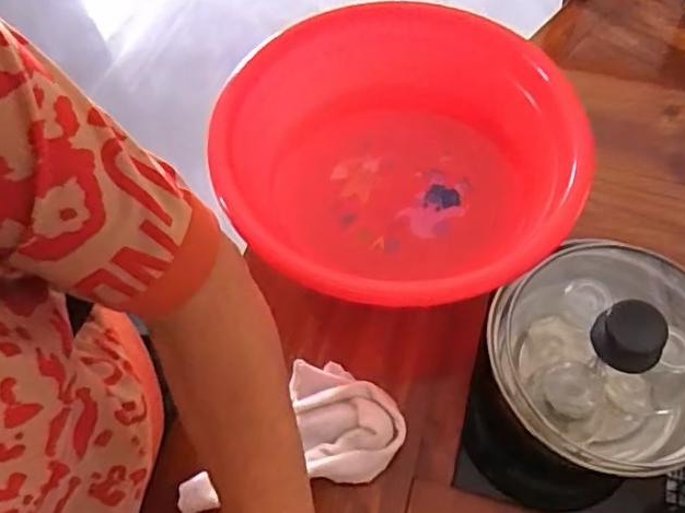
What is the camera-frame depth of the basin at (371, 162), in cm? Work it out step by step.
Edge pixels: (208, 153), (594, 153)
Actual span parallel to the image plane ≈ 35.1 cm
Span in the image = 594 - 208 = 386 px
Focal length ≈ 630 px
Depth = focal length × actual span / span in the image = 630 × 35.1 / 386 = 57.3 cm
